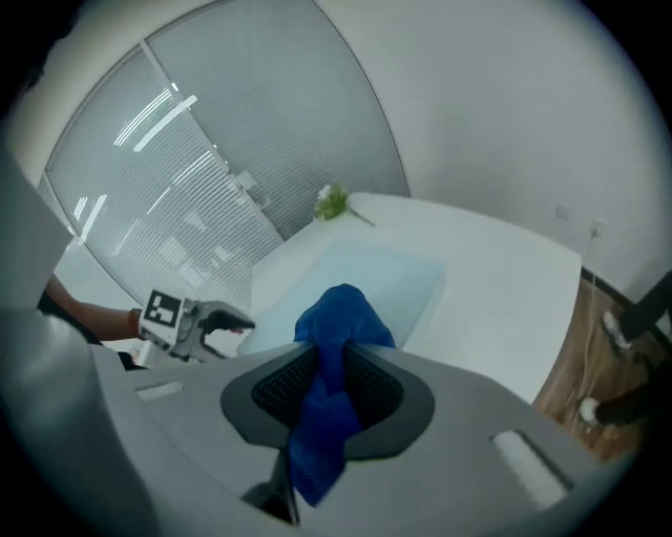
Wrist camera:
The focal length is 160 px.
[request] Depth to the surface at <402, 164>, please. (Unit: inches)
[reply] About 41.4 in.
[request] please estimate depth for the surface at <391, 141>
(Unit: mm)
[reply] About 941 mm.
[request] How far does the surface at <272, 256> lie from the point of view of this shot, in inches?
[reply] About 25.2 in.
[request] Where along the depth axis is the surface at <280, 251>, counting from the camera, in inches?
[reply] About 25.1 in.
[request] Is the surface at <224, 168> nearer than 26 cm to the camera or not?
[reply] No.
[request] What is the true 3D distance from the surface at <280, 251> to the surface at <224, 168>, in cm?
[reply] About 55.7 cm.
